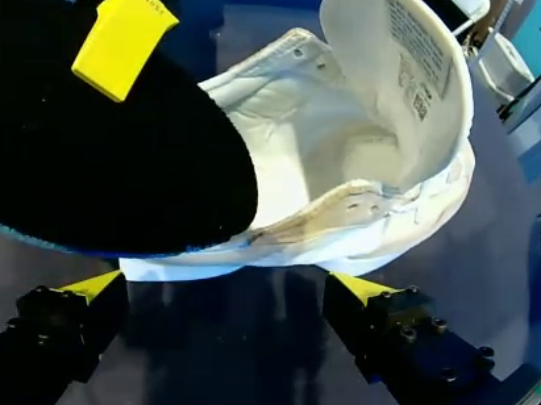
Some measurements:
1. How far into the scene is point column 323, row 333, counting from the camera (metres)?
About 0.180 m.
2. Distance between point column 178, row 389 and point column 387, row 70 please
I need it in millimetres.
About 215 mm.
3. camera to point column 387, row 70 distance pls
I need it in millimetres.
About 92 mm.
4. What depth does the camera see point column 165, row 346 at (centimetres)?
About 16.0 cm.
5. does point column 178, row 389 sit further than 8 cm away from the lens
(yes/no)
Yes.
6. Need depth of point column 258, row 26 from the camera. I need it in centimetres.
About 27.3 cm.
